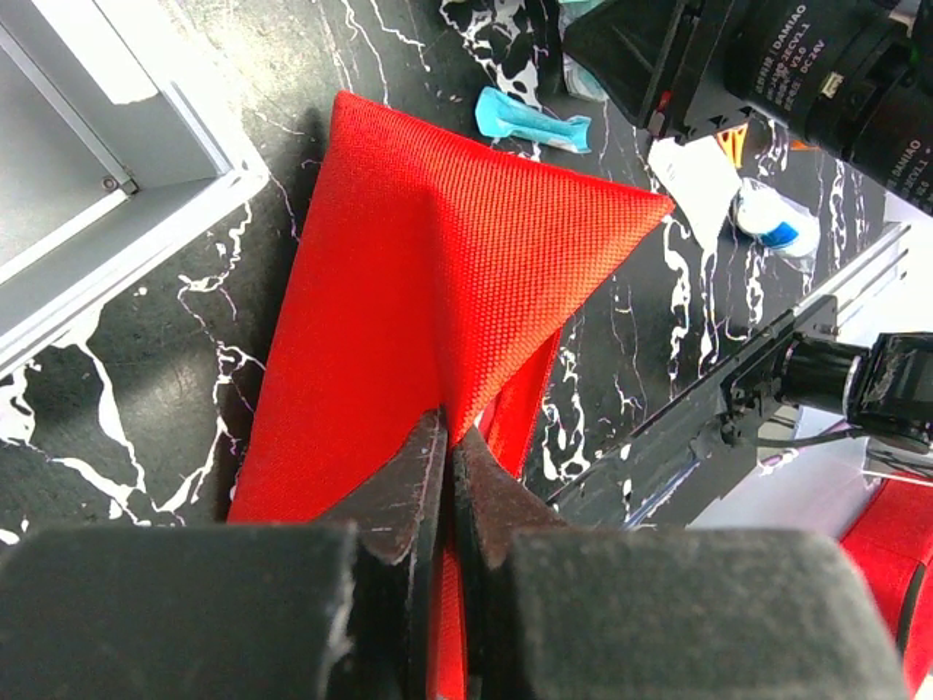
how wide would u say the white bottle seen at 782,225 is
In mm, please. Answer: 37 millimetres
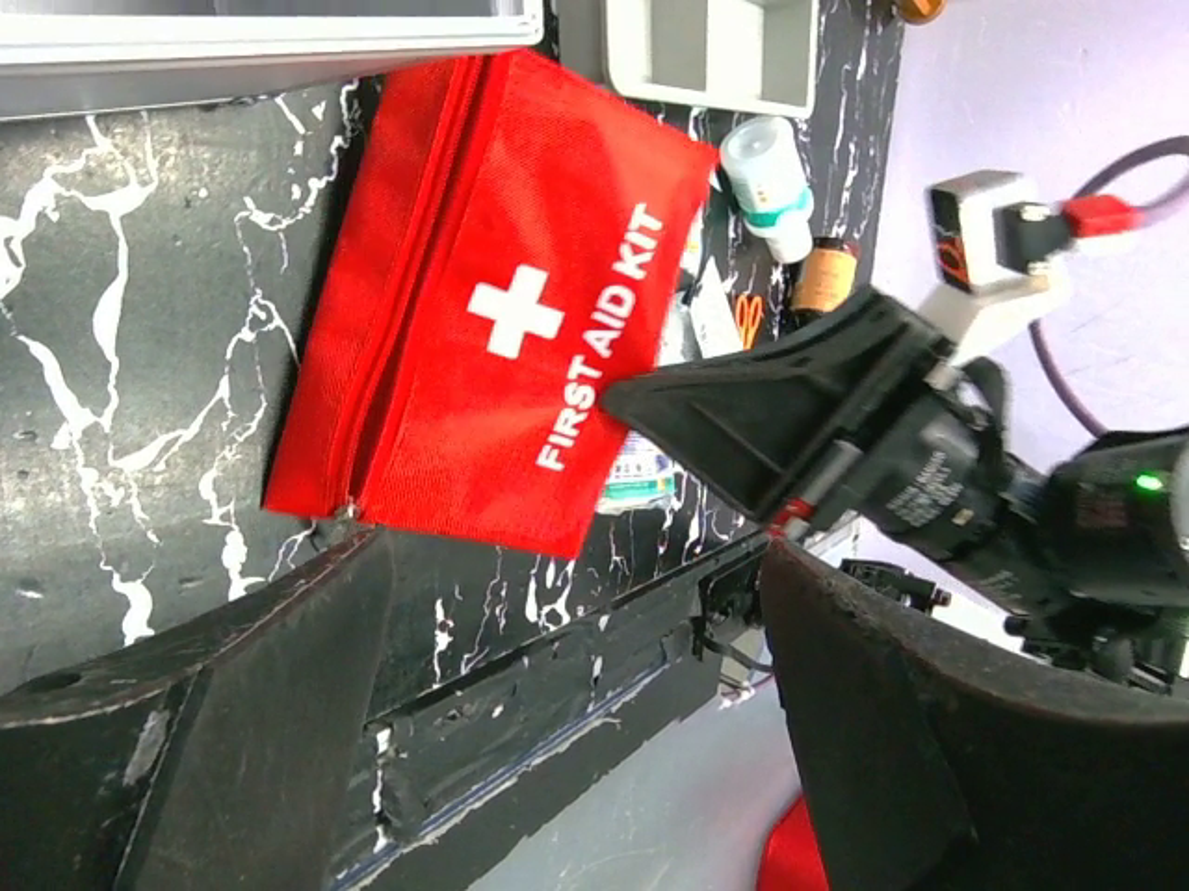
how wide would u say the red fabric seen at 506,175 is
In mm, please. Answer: 131 millimetres
